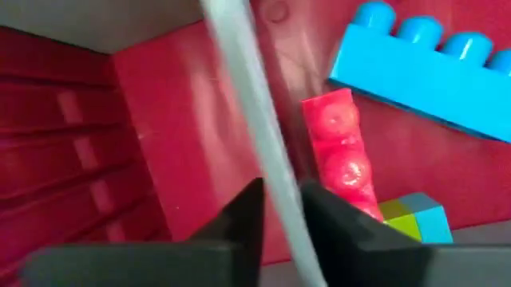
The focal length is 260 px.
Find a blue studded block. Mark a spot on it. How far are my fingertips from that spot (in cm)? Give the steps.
Where the fingertips would meet: pixel (284, 188), depth ≈ 10.9 cm
Blue studded block: pixel (441, 234), depth ≈ 15.1 cm
Forward = object depth − fingertip depth = 15.1 − 10.9 = 4.2 cm
Right of the fingertips ≈ 9.6 cm
Down from the fingertips ≈ 3.5 cm
Distance = √(forward² + right² + down²) = √(4.2² + 9.6² + 3.5²) = 11.0 cm
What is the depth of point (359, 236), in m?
0.062
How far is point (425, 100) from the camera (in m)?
0.158
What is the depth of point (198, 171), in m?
0.216
